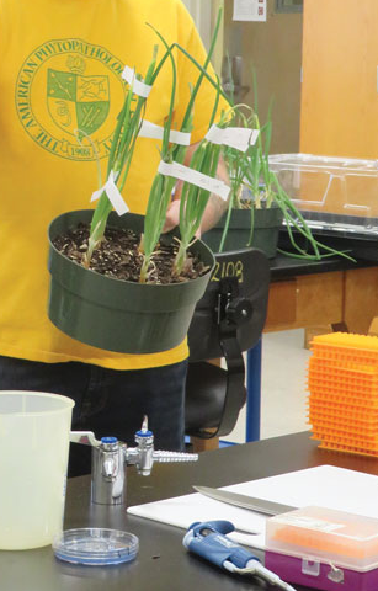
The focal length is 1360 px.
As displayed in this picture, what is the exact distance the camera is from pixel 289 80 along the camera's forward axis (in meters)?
7.00

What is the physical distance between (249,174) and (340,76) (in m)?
2.59

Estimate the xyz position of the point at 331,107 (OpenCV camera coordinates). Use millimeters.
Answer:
(582, -765, 5557)

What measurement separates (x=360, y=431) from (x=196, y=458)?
0.21 m

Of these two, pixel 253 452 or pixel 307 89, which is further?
pixel 307 89

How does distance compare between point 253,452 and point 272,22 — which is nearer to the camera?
point 253,452

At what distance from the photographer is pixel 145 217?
5.18 feet

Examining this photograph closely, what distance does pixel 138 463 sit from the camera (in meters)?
1.46

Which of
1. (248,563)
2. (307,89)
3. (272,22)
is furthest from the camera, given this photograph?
(272,22)

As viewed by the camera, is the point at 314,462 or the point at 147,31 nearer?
the point at 314,462

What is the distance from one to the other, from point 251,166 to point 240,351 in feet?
1.64

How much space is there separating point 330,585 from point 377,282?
208cm

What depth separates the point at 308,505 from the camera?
1.43 meters

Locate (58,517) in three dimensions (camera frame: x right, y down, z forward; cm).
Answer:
(-12, 21, 130)

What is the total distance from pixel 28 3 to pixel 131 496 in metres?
0.76

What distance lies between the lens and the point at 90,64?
1886 mm

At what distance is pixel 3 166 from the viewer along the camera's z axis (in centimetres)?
184

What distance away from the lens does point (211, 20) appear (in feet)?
21.2

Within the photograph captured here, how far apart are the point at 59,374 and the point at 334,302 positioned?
4.40 feet

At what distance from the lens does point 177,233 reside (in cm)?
169

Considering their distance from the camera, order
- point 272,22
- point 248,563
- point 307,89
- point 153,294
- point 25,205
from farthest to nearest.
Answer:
point 272,22, point 307,89, point 25,205, point 153,294, point 248,563

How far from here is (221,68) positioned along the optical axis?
6817 mm

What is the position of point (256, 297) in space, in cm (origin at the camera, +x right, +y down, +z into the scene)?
(13, 0, 271)
